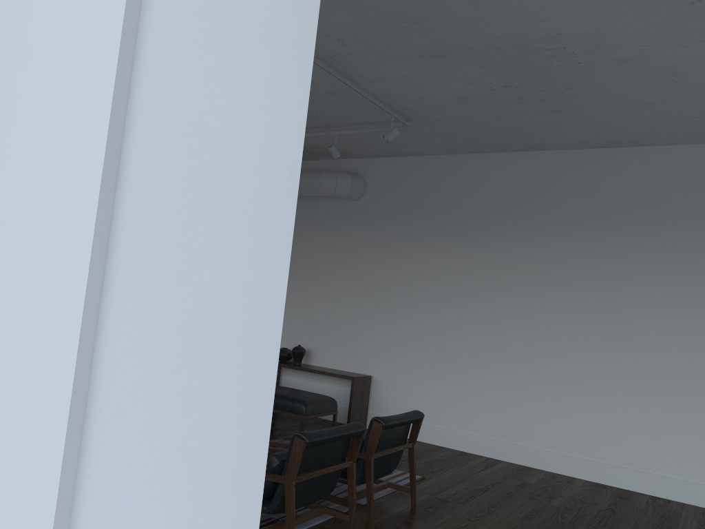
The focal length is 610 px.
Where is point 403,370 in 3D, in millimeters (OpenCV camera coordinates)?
(583, 1200, 6935)

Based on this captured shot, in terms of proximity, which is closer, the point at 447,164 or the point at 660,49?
the point at 660,49

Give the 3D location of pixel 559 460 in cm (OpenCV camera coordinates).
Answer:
(201, 190, 593)

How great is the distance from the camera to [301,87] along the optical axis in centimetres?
101

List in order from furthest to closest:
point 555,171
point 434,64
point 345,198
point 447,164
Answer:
1. point 345,198
2. point 447,164
3. point 555,171
4. point 434,64

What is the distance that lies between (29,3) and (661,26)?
341 cm

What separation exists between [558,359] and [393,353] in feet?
6.05

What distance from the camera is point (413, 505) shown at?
4415mm

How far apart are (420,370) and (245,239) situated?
20.1 feet

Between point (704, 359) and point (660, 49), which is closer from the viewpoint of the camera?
point (660, 49)

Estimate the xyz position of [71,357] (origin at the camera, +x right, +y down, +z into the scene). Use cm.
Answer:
(-59, 20, 128)

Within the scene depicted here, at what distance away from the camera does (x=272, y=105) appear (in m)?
0.95

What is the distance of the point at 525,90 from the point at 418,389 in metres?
3.47

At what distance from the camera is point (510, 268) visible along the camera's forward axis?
642cm

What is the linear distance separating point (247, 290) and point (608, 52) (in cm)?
384

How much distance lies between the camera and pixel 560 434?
597 centimetres

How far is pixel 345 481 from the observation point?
4056 mm

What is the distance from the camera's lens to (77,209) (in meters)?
1.33

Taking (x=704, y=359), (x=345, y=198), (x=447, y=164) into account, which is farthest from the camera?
(x=345, y=198)

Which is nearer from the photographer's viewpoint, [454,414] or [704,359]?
[704,359]

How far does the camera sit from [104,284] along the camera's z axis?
71cm

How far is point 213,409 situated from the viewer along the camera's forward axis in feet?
2.87

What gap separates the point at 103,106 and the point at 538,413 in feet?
18.5
